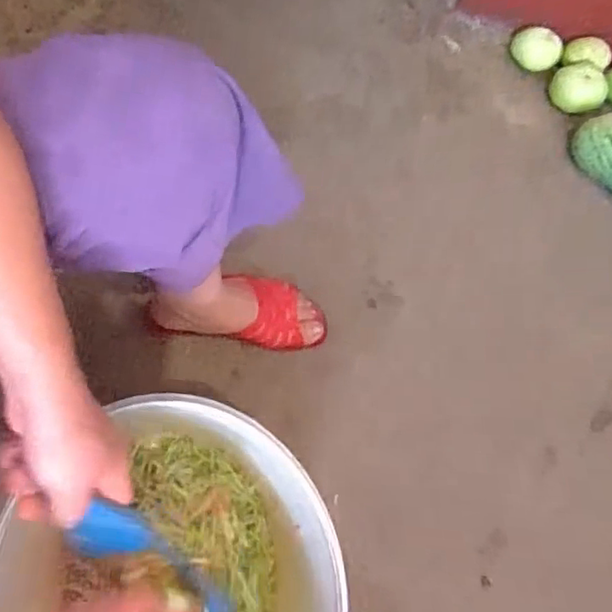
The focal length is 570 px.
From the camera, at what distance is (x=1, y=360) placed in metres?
0.323

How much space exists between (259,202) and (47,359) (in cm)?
23.0

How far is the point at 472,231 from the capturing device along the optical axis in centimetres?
88.9

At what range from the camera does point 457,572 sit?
74.9cm

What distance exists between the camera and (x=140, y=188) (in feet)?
1.187

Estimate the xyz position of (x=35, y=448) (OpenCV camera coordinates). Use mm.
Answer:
(-161, 84, 338)

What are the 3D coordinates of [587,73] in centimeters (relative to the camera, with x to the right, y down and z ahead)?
(41.5, -35.7, 91.0)

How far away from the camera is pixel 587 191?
0.947m

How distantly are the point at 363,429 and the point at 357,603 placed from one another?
0.570ft

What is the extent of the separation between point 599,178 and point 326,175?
381 millimetres

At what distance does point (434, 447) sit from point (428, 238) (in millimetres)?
272

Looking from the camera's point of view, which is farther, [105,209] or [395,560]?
[395,560]

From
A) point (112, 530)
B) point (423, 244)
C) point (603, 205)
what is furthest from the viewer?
point (603, 205)

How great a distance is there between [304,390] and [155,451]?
19.7cm

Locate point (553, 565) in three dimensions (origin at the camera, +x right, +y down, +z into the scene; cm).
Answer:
(25.7, 27.1, 77.7)

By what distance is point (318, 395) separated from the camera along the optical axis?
0.762 metres

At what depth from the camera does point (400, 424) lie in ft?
2.545

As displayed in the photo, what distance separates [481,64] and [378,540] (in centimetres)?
72.1

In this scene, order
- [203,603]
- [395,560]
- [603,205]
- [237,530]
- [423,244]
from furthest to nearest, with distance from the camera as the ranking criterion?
[603,205], [423,244], [395,560], [237,530], [203,603]

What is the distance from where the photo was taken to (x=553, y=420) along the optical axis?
82.0 cm

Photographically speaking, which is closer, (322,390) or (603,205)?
(322,390)

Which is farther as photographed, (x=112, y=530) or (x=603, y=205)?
(x=603, y=205)

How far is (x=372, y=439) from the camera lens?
763 millimetres
